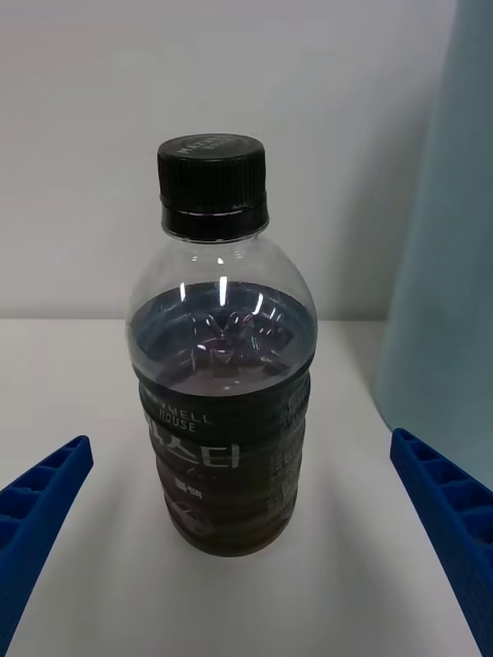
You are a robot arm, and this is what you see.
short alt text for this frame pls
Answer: Dark drink bottle between two blue gripper fingers
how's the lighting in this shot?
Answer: It's a bit dim and soft, but the scene is still clear enough to see.
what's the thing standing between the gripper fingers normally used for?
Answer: holding a drink
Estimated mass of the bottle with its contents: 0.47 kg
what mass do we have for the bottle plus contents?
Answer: The bottle with its contents is estimated at 0.47 kg.
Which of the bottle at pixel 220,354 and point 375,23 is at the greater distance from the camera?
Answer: point 375,23
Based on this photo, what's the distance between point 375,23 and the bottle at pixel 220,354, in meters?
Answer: 0.241
